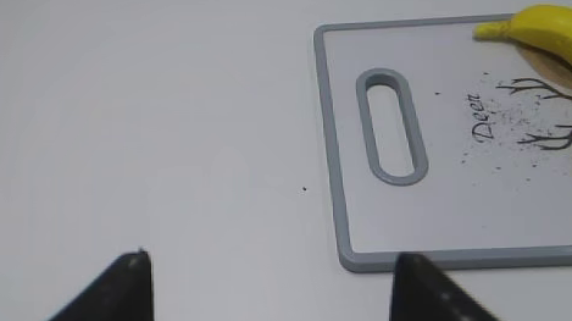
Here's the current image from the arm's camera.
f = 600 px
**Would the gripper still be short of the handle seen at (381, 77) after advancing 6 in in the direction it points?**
Yes.

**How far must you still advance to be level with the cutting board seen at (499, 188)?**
10.1 in.

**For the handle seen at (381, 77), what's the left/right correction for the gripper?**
Right by 3.5 in.

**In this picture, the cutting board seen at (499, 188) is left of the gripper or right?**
Right.

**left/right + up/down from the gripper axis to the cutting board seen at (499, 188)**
Right by 6.0 in, then down by 3.7 in.

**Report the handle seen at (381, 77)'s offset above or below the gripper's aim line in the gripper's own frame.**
Down by 1.8 in.

